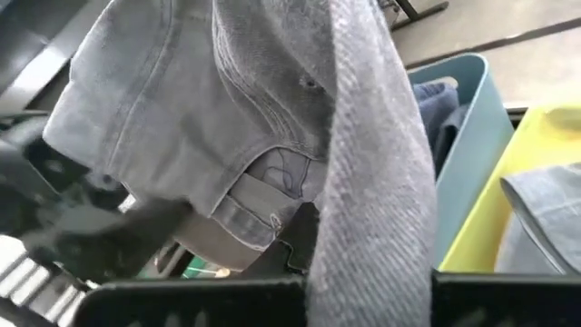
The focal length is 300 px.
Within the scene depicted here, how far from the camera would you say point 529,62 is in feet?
5.345

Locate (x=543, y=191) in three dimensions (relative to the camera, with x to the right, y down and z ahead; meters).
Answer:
(0.215, 0.022, 0.253)

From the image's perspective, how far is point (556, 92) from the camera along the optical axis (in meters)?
1.379

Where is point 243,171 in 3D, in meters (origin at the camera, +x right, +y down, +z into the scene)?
(-0.028, 0.003, 0.156)

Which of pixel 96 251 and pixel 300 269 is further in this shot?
pixel 96 251

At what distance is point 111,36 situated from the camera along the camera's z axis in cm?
13.9

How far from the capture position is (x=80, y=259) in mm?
167

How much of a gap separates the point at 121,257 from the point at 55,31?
396.2 centimetres

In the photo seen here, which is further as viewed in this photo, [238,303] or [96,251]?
[96,251]

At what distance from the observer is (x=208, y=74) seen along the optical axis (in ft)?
0.471

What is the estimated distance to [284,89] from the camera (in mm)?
127

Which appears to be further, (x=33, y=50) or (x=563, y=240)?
(x=33, y=50)

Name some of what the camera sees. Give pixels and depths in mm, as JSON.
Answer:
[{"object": "hat", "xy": [182, 108], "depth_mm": 151}]

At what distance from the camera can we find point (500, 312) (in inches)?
1.42

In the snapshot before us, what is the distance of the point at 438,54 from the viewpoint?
2408 mm

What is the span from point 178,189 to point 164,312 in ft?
0.448

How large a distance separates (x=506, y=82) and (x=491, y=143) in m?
1.780

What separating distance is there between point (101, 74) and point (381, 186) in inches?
5.82
